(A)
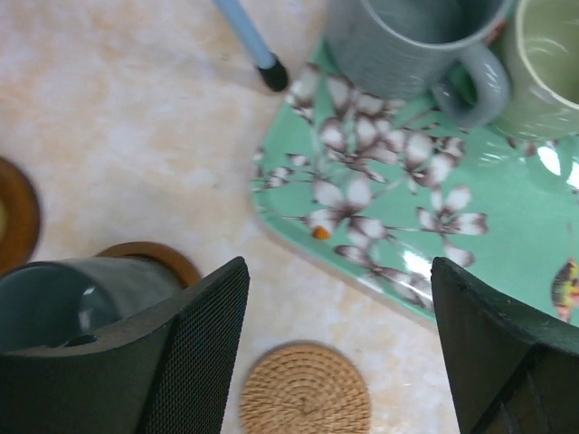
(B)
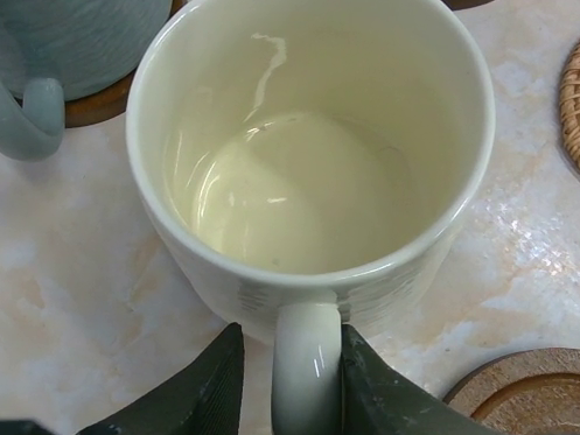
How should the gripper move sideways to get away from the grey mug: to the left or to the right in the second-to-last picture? Left.
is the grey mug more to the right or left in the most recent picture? Left.
